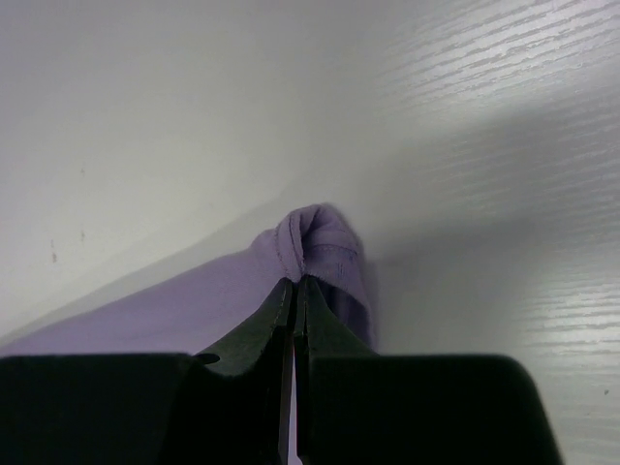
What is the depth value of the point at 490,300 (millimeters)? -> 152 mm
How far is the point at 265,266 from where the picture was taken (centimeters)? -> 18.5 cm
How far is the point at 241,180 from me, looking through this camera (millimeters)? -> 188 mm
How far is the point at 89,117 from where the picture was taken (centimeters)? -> 22.2 cm
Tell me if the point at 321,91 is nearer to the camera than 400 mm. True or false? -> true
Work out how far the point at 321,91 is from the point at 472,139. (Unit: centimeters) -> 6.3 cm
